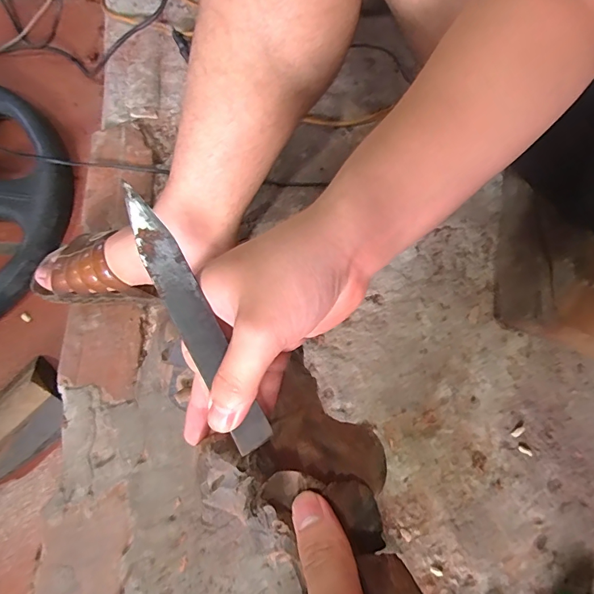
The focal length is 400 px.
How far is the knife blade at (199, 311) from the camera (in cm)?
20.6
